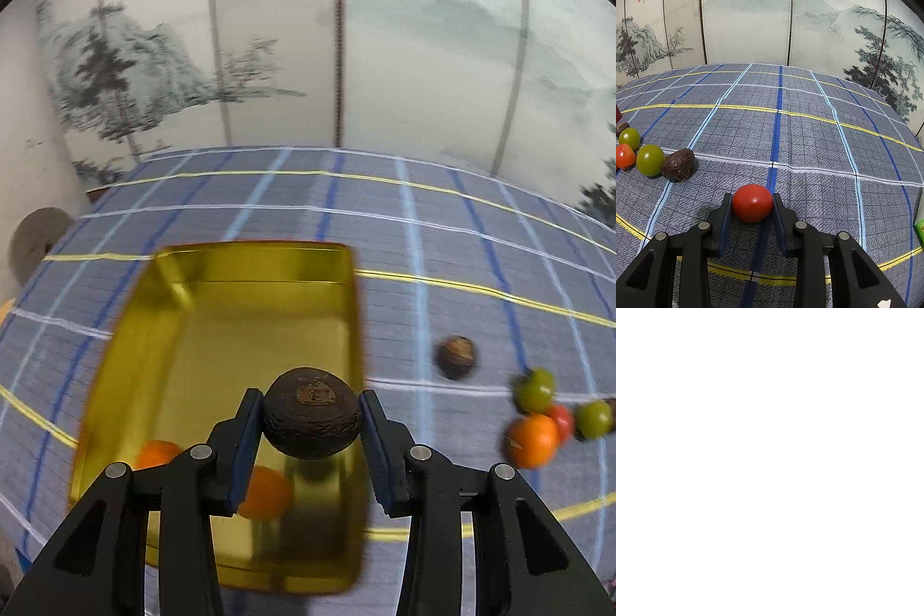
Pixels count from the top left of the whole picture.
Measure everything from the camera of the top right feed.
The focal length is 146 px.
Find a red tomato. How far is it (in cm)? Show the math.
Location: (752, 202)
Edge pixels: (732, 203), (772, 203)
Size in pixels = 772 - 732 = 40 px
Physical size ≈ 3.0 cm
Distance = focal length · physical size / size in pixels = 146 · 3.0 / 40 = 10.9 cm
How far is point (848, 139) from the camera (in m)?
0.182
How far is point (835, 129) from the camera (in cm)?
19.7
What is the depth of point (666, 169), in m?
0.126
